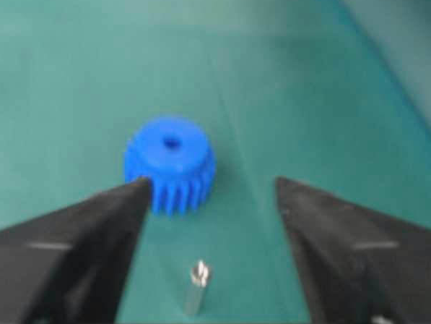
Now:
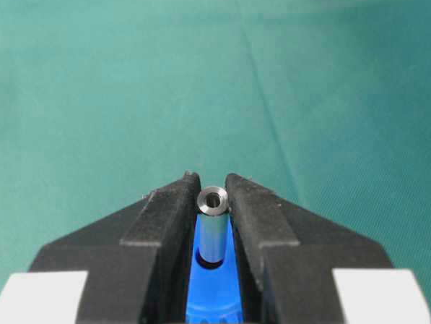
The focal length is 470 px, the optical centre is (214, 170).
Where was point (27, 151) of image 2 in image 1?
[42, 98]
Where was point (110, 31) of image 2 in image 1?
[108, 34]
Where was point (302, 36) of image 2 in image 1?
[246, 50]
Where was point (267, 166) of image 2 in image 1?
[215, 122]
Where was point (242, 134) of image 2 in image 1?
[199, 102]
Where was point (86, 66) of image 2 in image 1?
[89, 52]
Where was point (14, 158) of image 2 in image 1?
[33, 101]
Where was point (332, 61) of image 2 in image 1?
[266, 66]
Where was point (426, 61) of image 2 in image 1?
[332, 73]
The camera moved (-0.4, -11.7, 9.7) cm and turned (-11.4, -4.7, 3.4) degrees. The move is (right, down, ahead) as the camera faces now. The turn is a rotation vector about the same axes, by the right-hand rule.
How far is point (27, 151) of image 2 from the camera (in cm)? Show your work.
In image 1: (42, 98)
Lens distortion: small
With the camera's turn undone = (42, 98) rotated by (11.4, 4.7, -3.4) degrees = (71, 11)
Shift in y = 11 − 151 = -140 px
Pixels from centre = 11 − 170 = -159 px
Depth = (focal length × move down − pixels from centre × move ahead) ÷ shift = (470 × (-11.7) − (-159) × 9.7) ÷ (-140) = (-5499 − (-1542.3)) ÷ (-140) = -3956.7 ÷ (-140) = 28.3 cm
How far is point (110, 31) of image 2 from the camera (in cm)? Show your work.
In image 1: (108, 34)
Lens distortion: small
With the camera's turn undone = (108, 34) rotated by (11.4, 4.7, -3.4) degrees = (130, -66)
Shift in y = -66 − 31 = -97 px
Pixels from centre = -66 − 170 = -236 px
Depth = (focal length × move down − pixels from centre × move ahead) ÷ shift = (470 × (-11.7) − (-236) × 9.7) ÷ (-97) = (-5499 − (-2289.2)) ÷ (-97) = -3209.8 ÷ (-97) = 33.1 cm
